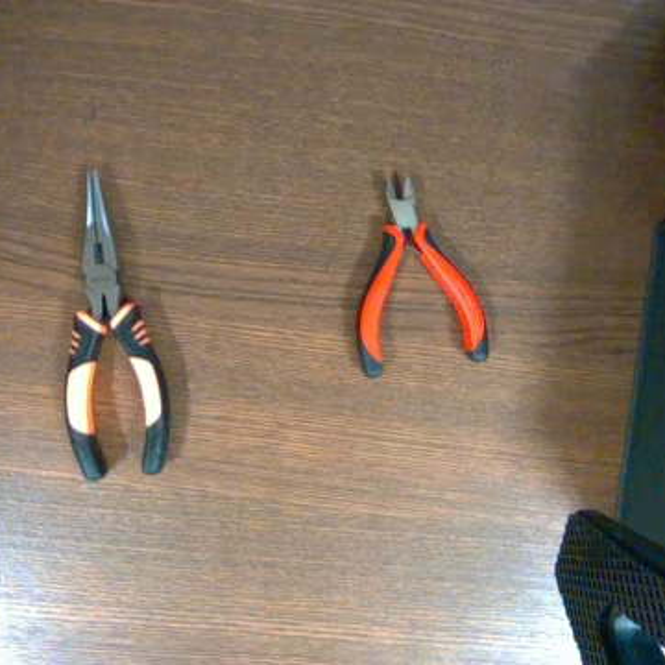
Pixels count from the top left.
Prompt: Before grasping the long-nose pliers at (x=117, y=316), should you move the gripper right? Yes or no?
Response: no

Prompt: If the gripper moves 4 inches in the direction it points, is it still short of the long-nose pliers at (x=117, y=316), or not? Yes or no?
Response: yes

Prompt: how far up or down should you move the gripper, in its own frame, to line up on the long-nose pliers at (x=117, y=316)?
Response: down 2.3 inches

